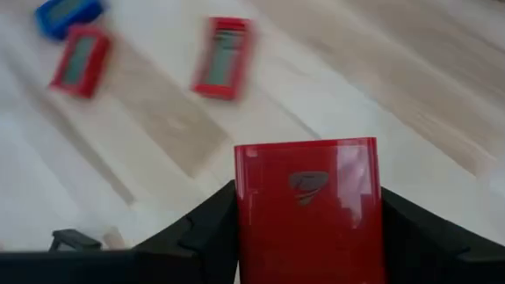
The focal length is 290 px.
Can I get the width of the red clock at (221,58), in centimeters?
3.4 cm
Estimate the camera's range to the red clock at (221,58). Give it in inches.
8.8 in
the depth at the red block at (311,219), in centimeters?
8.4 cm
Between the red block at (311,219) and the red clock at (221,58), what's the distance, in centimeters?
17.6 cm
